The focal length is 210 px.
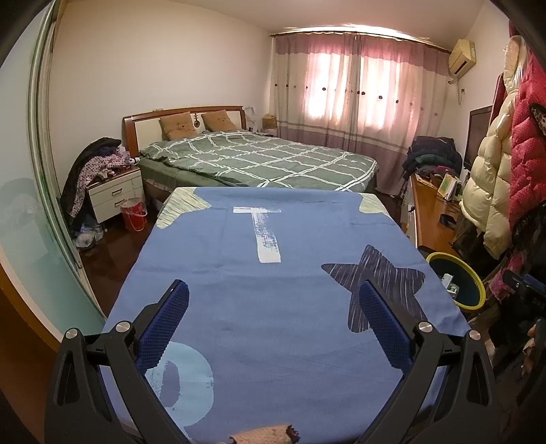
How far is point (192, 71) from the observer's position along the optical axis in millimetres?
2028

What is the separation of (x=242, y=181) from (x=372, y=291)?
3.799ft

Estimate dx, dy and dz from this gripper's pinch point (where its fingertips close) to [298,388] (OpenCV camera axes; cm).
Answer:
(3.1, 14.5, 4.8)

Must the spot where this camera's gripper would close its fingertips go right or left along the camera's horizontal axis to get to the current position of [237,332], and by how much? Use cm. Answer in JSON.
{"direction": "left", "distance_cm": 4.2}

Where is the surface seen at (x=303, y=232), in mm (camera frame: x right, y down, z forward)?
(70, 15, 447)

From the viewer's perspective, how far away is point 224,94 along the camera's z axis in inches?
102.30

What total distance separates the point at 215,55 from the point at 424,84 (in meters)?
2.96

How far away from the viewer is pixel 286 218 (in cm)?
49.1

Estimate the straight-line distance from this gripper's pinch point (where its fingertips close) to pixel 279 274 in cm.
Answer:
21.3

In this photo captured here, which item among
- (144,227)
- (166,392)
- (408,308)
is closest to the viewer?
(166,392)

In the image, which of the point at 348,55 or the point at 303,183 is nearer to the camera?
the point at 303,183

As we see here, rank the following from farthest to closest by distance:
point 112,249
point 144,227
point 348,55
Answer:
point 348,55 → point 144,227 → point 112,249

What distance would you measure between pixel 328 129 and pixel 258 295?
323.6 centimetres

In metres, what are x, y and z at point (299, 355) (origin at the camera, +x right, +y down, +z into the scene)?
(0.035, 0.157, 0.218)

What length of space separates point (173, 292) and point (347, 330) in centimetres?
24.3

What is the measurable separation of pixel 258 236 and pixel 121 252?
1560 millimetres

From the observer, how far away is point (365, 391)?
0.548ft

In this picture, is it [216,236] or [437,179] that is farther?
[437,179]

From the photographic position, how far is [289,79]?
2911 millimetres

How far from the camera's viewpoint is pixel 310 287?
1.035 feet

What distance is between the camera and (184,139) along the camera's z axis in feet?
6.55

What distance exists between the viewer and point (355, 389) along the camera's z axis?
0.17 m

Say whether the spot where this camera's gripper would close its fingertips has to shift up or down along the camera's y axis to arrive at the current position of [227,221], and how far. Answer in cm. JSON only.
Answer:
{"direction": "up", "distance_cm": 4.4}

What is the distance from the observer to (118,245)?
4.800 feet

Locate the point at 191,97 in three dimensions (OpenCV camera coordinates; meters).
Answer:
(-1.018, -1.647, 2.215)

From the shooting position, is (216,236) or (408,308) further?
(216,236)

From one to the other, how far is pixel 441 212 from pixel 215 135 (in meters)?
2.37
